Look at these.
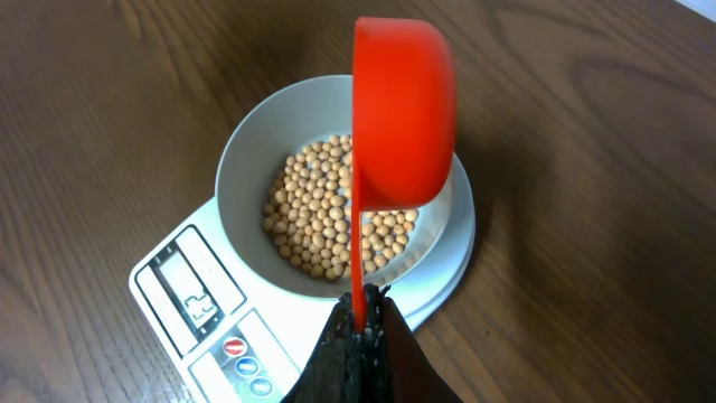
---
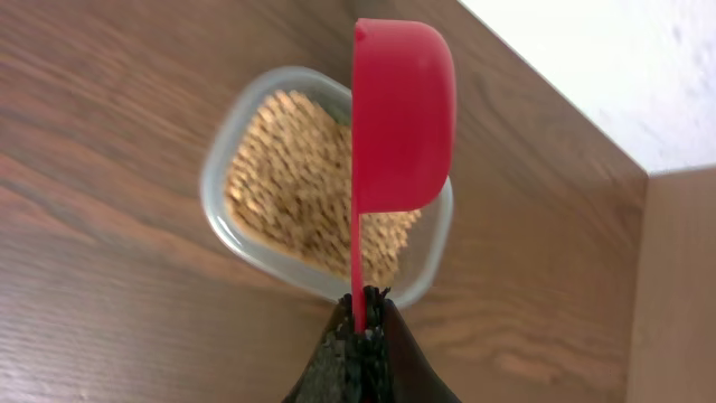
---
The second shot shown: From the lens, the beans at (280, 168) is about 22 centimeters away.
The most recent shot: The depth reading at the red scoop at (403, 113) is 10 centimeters.
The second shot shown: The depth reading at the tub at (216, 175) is 19 centimeters.
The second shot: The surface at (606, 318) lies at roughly 50 centimeters from the camera.
